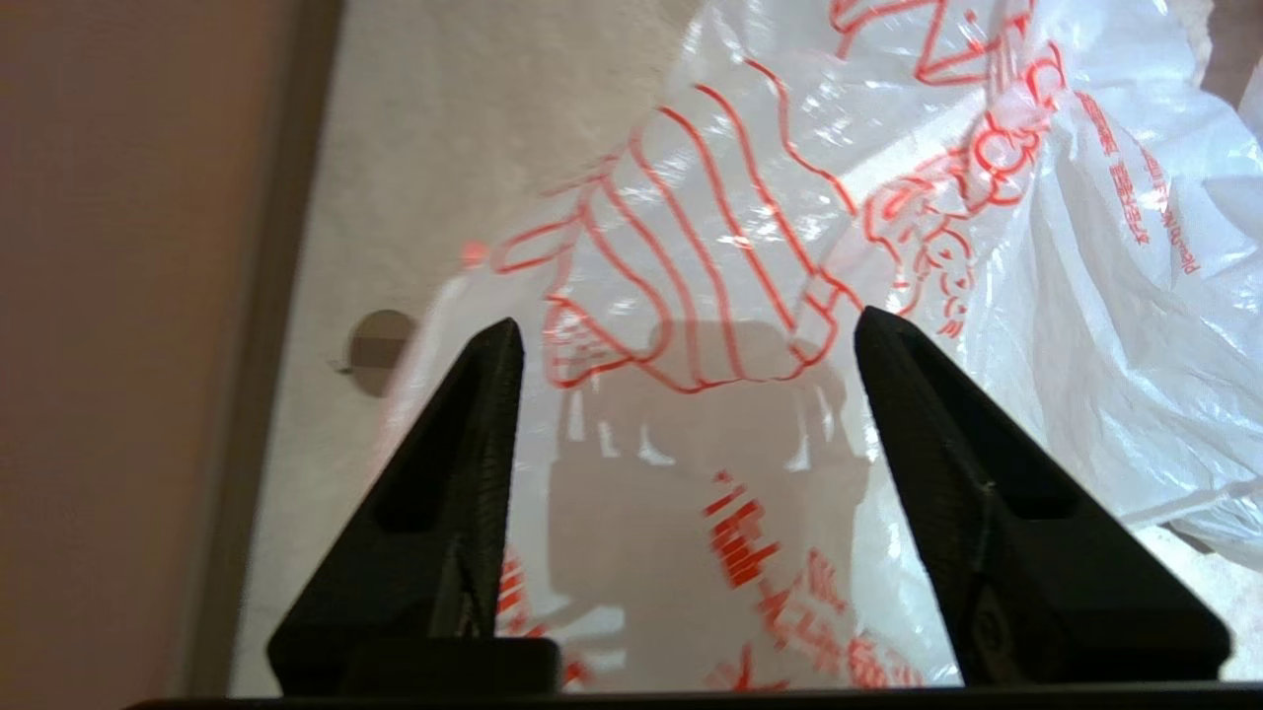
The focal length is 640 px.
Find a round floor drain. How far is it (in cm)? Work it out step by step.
Location: (383, 331)
Endpoints: (358, 386), (393, 309)
Apparent size = √((393 - 358)² + (386 - 309)²) = 85 px
Actual size ≈ 5.4 cm
Depth = focal length × actual size / apparent size = 640 × 5.4 / 85 = 40.7 cm
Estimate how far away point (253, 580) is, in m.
0.414
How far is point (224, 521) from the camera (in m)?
0.421
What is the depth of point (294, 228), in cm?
42.7
